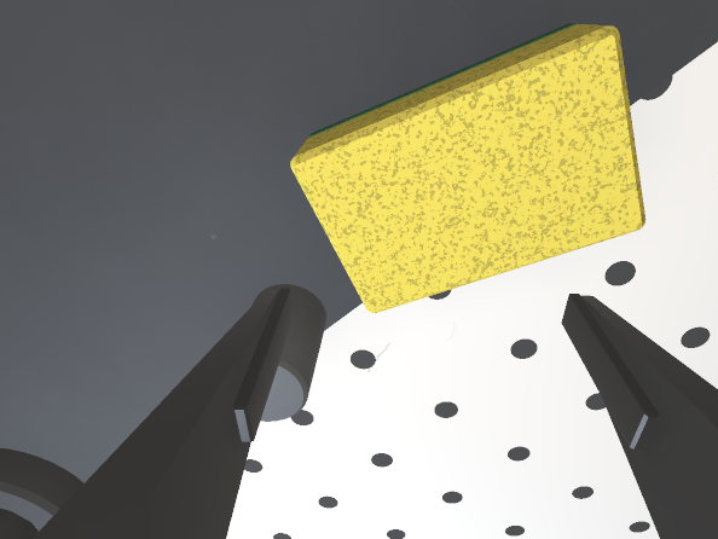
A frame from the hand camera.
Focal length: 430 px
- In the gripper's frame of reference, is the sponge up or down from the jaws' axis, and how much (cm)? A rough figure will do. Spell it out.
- two centimetres up
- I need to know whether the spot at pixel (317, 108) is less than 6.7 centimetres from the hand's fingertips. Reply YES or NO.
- NO
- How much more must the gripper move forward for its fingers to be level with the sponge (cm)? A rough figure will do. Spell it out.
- four centimetres
